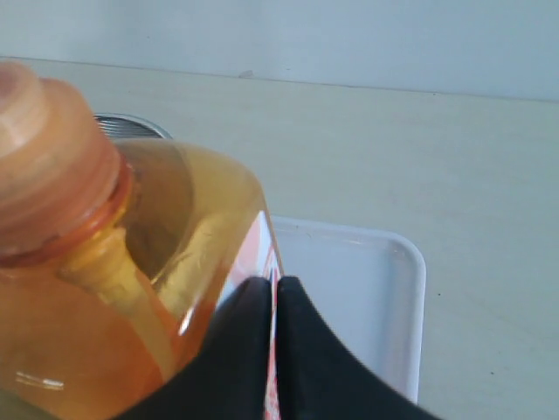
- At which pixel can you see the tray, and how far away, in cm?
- (x=367, y=272), 32.4 centimetres
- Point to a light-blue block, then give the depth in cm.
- This photo doesn't show any light-blue block.
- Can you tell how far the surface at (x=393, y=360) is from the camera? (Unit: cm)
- Roughly 27.5 centimetres from the viewpoint.
